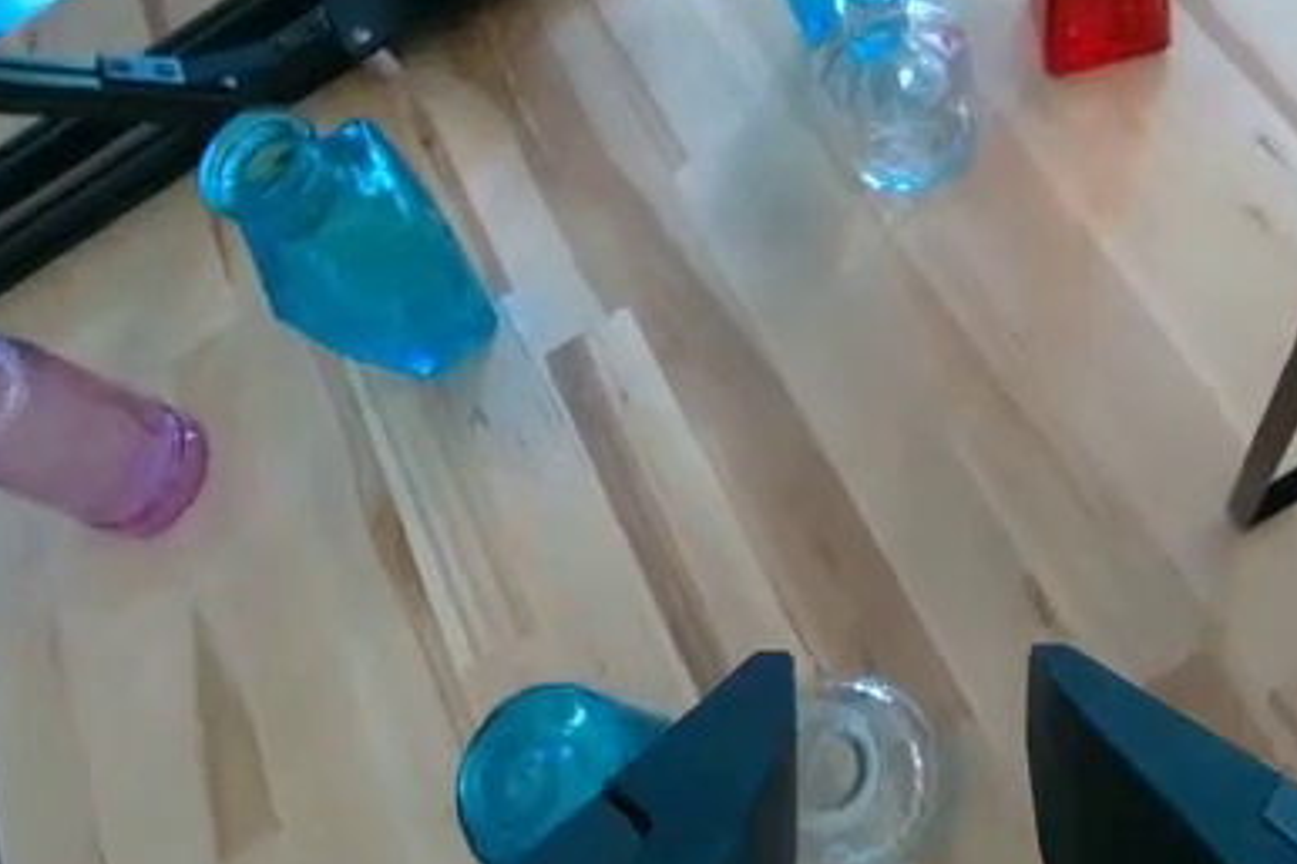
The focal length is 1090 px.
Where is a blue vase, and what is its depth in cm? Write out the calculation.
Location: (361, 257)
Edges: (263, 112), (427, 374)
Size in pixels = √((427 - 263)² + (374 - 112)²) = 309 px
Physical size ≈ 12.1 cm
Depth = focal length × physical size / size in pixels = 1090 × 12.1 / 309 = 42.7 cm
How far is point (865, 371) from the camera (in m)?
0.443
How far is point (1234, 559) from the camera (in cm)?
38.4
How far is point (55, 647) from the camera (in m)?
0.503
